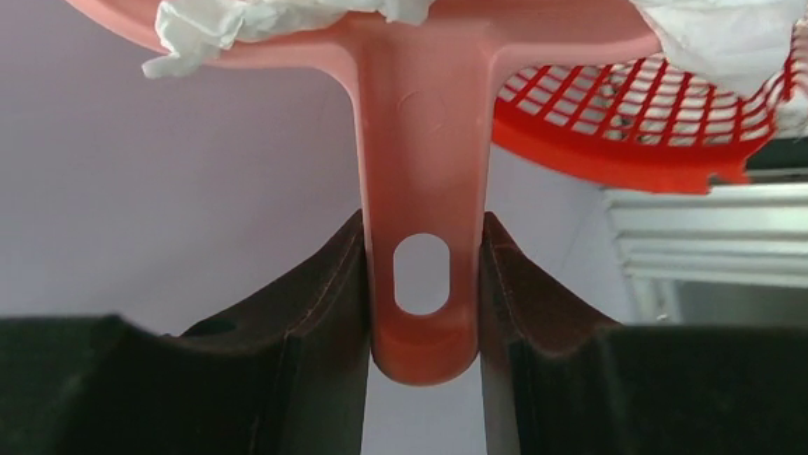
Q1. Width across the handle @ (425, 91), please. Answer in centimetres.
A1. 2.4 cm

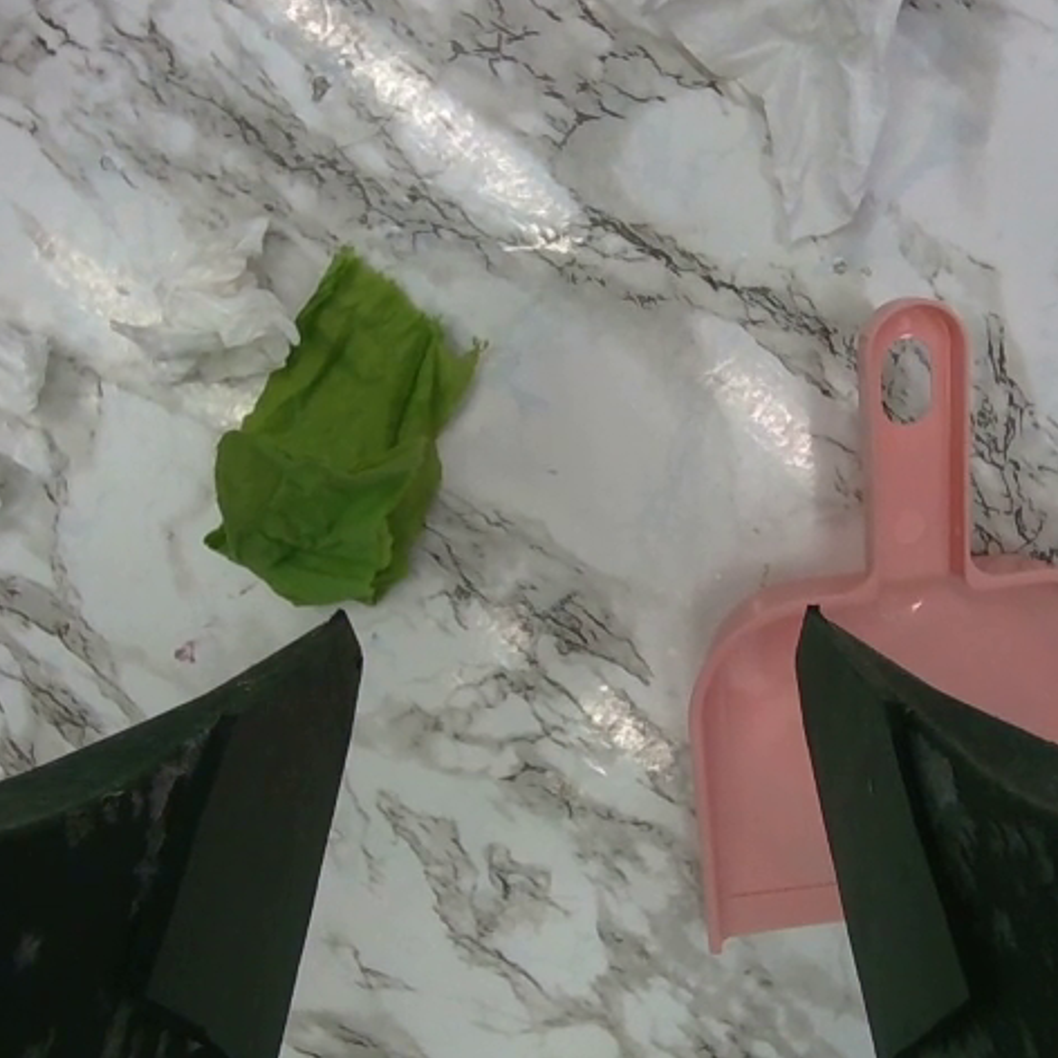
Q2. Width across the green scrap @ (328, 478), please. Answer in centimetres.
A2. 6.2 cm

